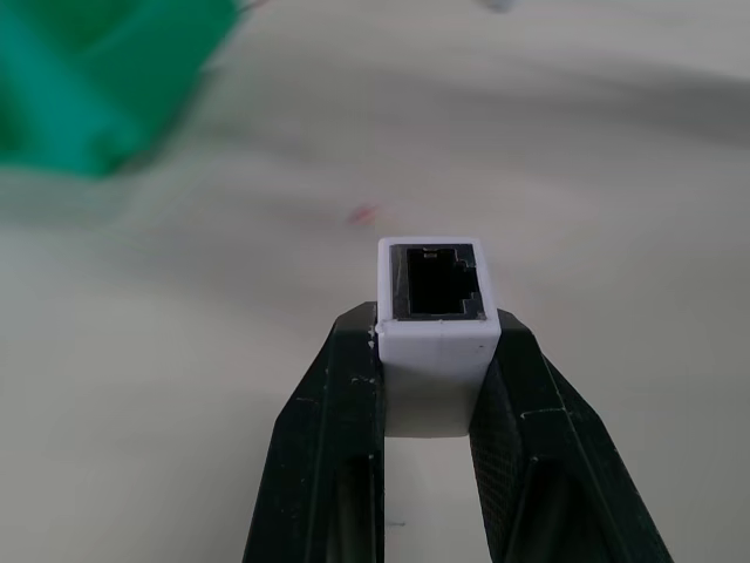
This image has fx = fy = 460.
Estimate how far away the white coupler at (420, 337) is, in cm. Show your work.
Actual span ≈ 1.8 cm
Endpoints: (376, 337), (499, 337)
Span in pixels = 499 - 376 = 123 px
Depth = focal length * actual span / span in pixels = 460 * 1.8 / 123 = 6.7 cm
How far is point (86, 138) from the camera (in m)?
0.154
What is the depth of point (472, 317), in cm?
7.1
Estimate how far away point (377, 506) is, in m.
0.061
